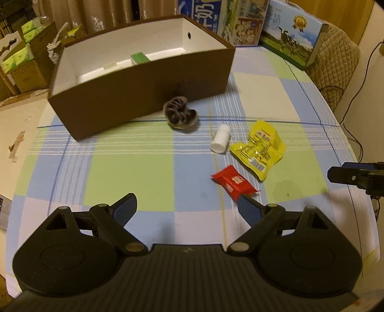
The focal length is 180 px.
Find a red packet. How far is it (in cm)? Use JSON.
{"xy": [234, 182], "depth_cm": 24.8}
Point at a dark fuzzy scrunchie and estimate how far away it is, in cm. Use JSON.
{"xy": [180, 115], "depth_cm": 30.8}
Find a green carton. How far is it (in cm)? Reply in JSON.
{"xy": [141, 57], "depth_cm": 36.1}
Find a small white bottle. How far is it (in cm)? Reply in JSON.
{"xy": [221, 139], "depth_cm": 29.2}
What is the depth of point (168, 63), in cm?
26.3
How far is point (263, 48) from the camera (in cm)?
54.6
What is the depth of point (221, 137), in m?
0.295
